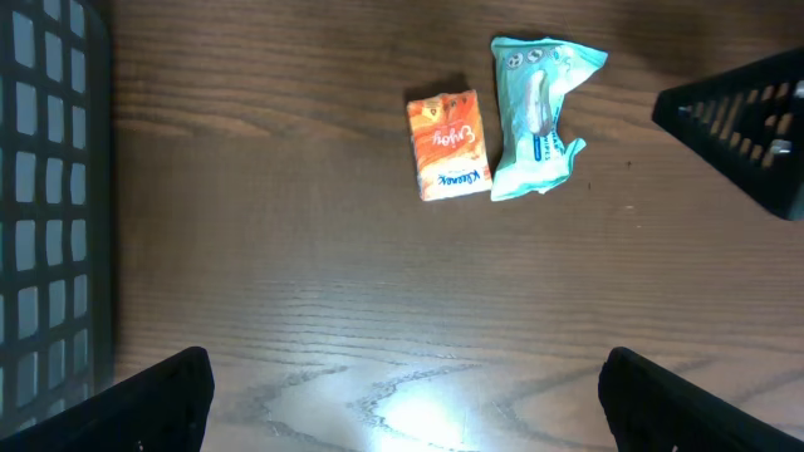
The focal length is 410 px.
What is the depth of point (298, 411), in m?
0.32
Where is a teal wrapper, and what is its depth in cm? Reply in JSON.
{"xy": [548, 64], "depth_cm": 28.4}
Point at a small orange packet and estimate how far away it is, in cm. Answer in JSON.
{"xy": [447, 138], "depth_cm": 29.2}
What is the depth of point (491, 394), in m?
0.33
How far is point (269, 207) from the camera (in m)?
0.32
